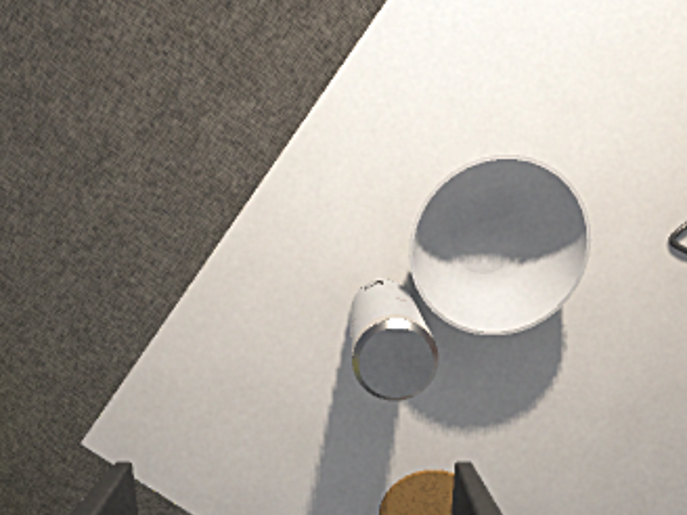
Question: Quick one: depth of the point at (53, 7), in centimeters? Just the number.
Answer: 110.2

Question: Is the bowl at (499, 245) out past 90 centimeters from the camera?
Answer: Nope

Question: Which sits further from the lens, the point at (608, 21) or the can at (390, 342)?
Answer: point at (608, 21)

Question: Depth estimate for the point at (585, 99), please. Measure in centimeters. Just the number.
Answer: 43.0

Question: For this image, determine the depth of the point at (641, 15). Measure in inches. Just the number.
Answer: 16.6

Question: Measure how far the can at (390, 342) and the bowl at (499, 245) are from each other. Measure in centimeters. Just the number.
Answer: 16.7

